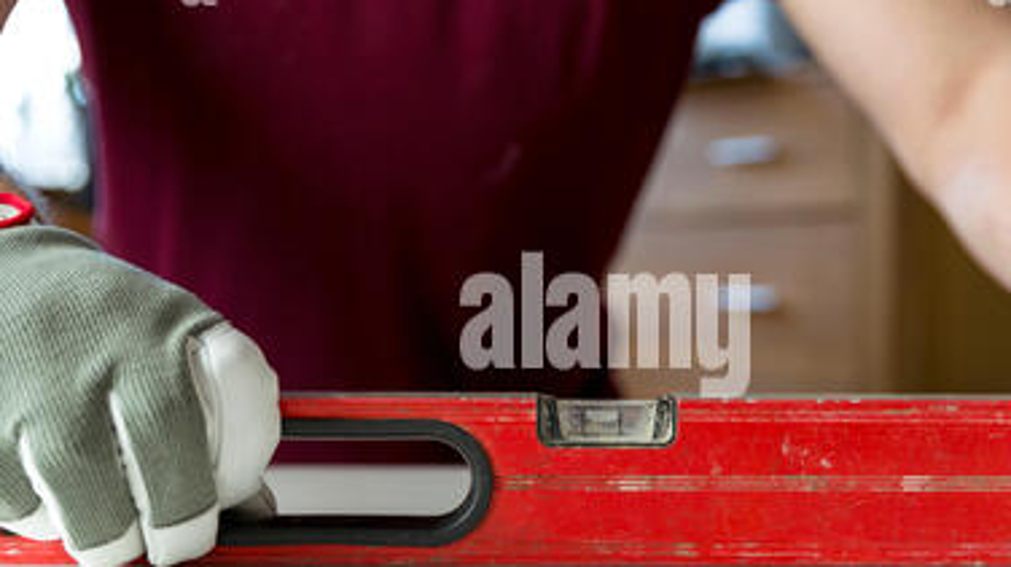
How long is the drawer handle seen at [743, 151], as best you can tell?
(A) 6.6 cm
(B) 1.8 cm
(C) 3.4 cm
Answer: (A)
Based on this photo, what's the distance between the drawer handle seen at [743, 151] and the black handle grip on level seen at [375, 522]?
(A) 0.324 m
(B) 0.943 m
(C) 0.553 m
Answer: (B)
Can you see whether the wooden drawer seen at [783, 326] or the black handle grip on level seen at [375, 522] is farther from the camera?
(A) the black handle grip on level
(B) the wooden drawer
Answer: (B)
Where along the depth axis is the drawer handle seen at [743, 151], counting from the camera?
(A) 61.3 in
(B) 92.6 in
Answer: (A)
